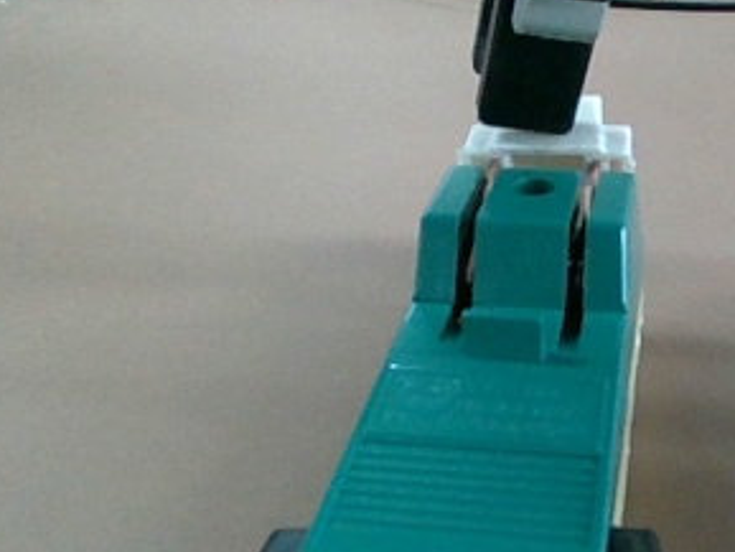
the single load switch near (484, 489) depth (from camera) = 14.7 cm.
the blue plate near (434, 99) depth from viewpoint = Not in frame.
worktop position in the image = (26, 298)
